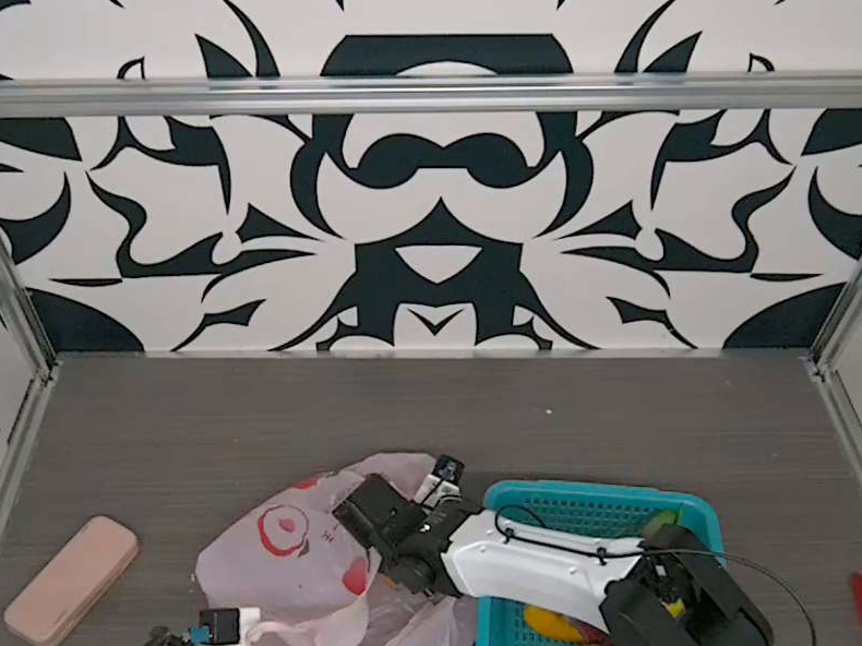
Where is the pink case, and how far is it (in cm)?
(100, 551), 99.1 cm
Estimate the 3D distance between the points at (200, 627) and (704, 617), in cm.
41.3
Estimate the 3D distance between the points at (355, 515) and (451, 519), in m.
0.105
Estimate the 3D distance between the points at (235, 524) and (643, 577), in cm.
49.7
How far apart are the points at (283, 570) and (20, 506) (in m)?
0.412
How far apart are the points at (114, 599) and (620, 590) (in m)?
0.650
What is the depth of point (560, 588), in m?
0.625
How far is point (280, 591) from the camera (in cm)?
88.1
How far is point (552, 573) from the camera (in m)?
0.626
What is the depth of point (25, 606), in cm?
94.4
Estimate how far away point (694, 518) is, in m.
0.943
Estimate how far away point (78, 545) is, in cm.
100.4
